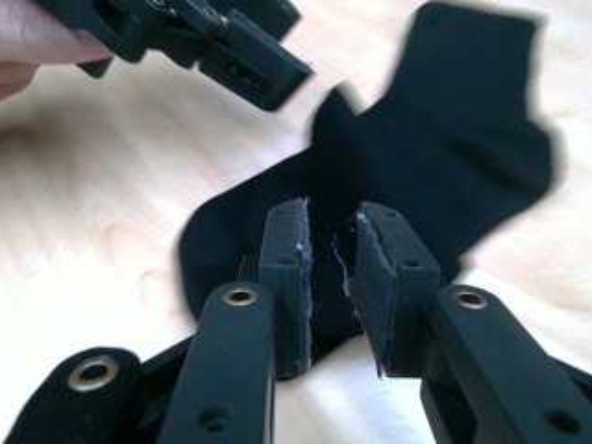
Depth check: is the sock at x=424, y=158 in front of the spot at x=402, y=63 from the camera's point of view? (Y/N)

Y

Could you work out the distance between the sock at x=424, y=158 and the spot at x=424, y=309? Round it.

Approx. 15 cm

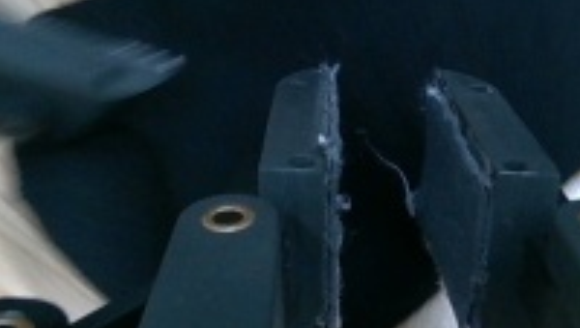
Depth check: is the spot at x=33, y=158 in front of the spot at x=372, y=265 from the camera's point of view? (Y/N)

N

Could you work out the distance between the spot at x=262, y=91 and the spot at x=427, y=285? Round it.

Approx. 5 cm

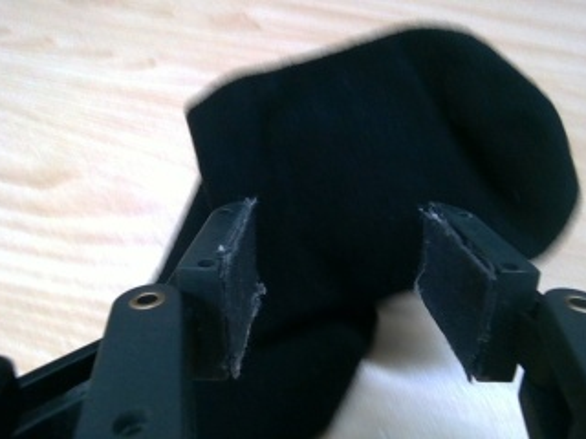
Depth check: is the spot at x=255, y=26 in front of the spot at x=99, y=317 from the camera's point of view? (Y/N)

N

Could you work out the distance between the spot at x=211, y=79 and the spot at x=255, y=26? Round it.

Approx. 7 cm

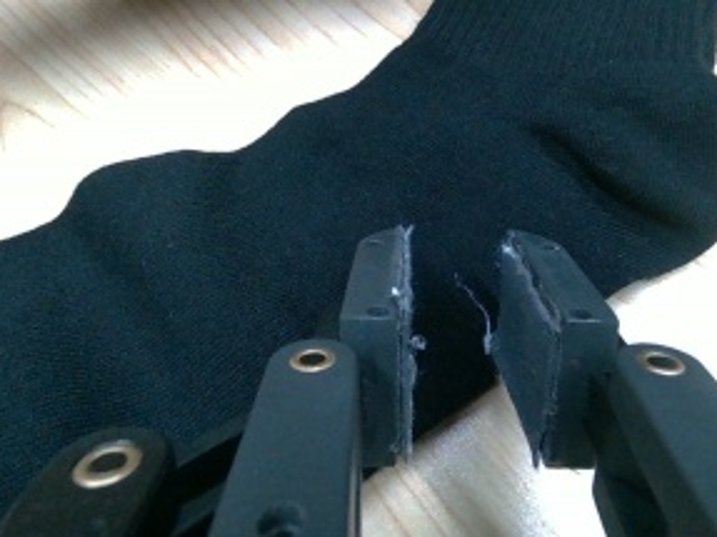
Depth check: is the spot at x=298, y=171 in front of the spot at x=46, y=183 from the camera's point of view? (Y/N)

Y

Could you work out the distance between the sock at x=258, y=233 and the spot at x=603, y=201? Round it.

Approx. 7 cm

